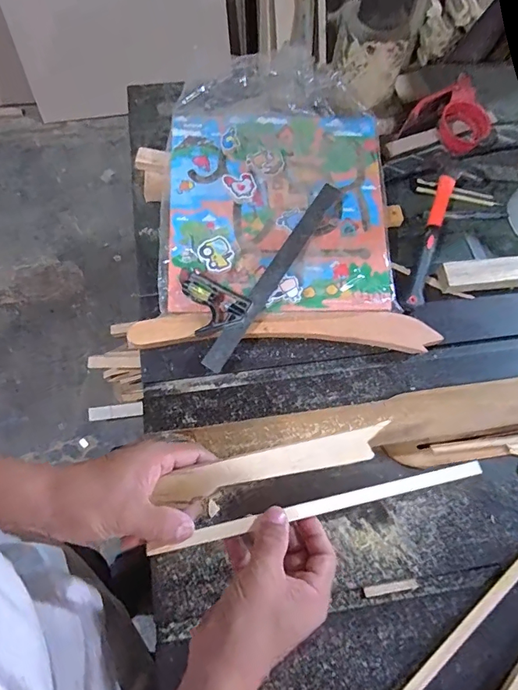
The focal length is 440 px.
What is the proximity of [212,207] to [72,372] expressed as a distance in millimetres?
1036

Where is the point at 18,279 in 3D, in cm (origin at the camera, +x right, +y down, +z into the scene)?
(-84.7, -23.1, 156.5)

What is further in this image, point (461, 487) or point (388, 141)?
point (388, 141)

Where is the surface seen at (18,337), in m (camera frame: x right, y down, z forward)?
(-0.810, -0.026, 1.494)

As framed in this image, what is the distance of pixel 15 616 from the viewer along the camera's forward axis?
31.6cm

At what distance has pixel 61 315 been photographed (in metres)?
1.51

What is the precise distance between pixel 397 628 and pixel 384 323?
0.35 metres

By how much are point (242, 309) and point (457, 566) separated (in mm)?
388

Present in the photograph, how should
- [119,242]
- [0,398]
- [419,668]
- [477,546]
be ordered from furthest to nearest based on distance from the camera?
[119,242]
[0,398]
[477,546]
[419,668]

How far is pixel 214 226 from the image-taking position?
60.5 centimetres

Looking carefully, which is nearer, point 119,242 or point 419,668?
point 419,668

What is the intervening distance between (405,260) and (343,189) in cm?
13.5

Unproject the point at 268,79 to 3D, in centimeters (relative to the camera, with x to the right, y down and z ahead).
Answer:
(1.5, -40.3, 67.2)

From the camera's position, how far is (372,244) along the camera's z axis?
60.9 centimetres

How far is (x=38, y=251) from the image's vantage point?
158.5cm

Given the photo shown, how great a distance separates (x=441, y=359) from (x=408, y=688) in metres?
0.37

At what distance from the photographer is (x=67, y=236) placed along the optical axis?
1.61 m

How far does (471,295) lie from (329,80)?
37.6cm

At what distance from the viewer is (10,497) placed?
1.071 feet

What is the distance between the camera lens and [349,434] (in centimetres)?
40.8

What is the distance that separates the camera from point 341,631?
1.539 feet

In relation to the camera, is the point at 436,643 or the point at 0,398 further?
the point at 0,398

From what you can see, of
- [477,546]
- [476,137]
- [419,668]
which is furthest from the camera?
[476,137]
